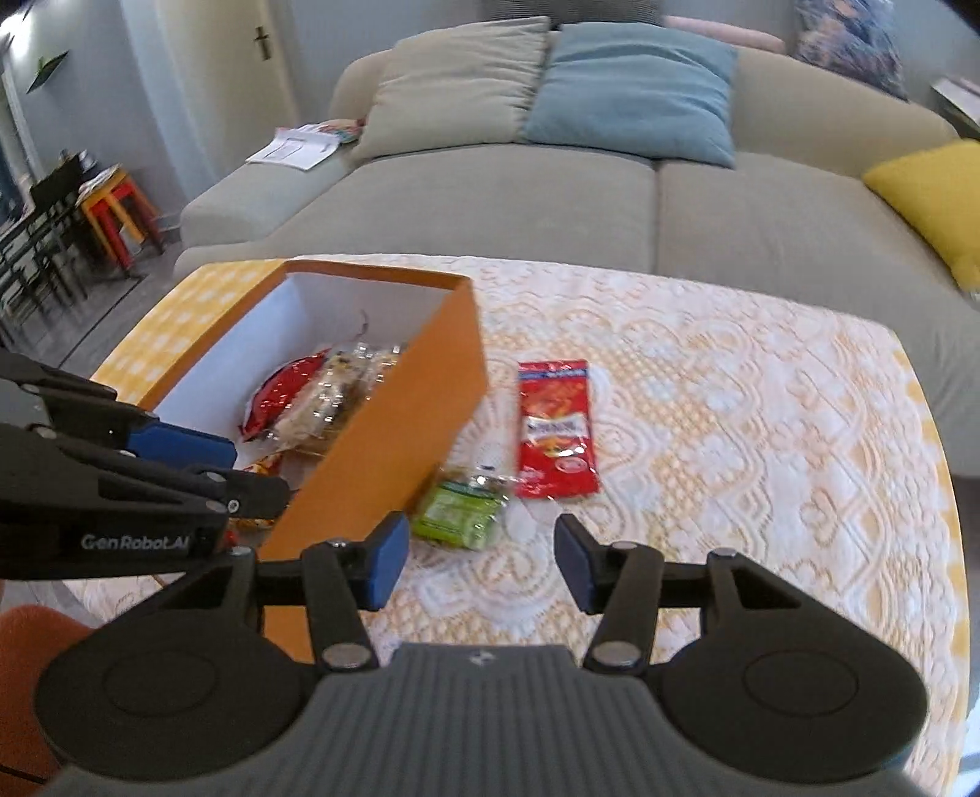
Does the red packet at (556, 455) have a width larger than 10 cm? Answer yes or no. No
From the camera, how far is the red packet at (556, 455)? The red packet at (556, 455) sits about 35 cm away.
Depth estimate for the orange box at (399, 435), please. Around 30 cm.
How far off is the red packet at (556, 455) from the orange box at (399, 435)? Just about 12 cm.
